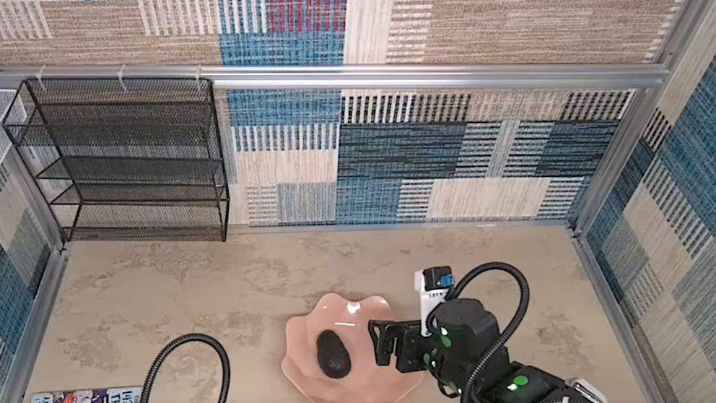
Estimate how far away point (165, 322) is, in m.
1.083
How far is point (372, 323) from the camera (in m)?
0.816
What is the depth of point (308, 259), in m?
1.181
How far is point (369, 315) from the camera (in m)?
1.027
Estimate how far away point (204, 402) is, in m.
0.973
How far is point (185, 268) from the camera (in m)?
1.171
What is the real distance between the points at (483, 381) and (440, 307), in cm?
9.9
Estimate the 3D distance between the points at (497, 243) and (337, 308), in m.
0.426
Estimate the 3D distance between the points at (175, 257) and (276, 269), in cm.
22.5
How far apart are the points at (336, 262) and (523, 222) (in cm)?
46.2
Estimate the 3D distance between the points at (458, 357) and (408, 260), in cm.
55.9
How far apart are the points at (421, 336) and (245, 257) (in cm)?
54.7
